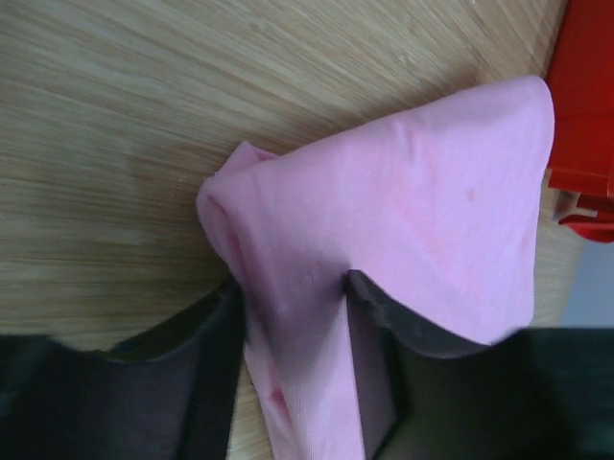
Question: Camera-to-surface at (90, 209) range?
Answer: 10.7 cm

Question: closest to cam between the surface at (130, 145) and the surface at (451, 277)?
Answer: the surface at (130, 145)

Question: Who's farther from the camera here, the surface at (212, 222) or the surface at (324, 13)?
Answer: the surface at (324, 13)

